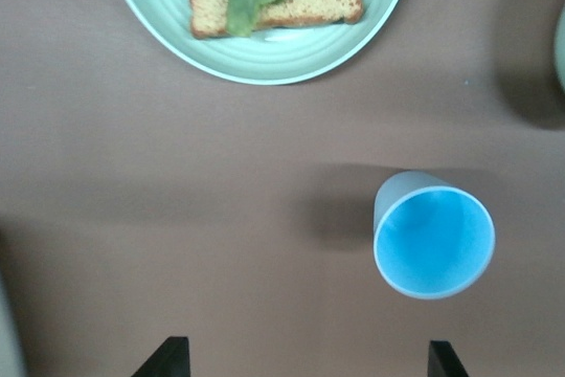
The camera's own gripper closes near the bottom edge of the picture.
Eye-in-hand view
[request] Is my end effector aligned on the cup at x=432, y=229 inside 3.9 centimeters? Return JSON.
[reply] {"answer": false}
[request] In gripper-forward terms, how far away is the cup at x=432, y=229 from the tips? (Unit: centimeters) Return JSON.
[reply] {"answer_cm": 16.7}
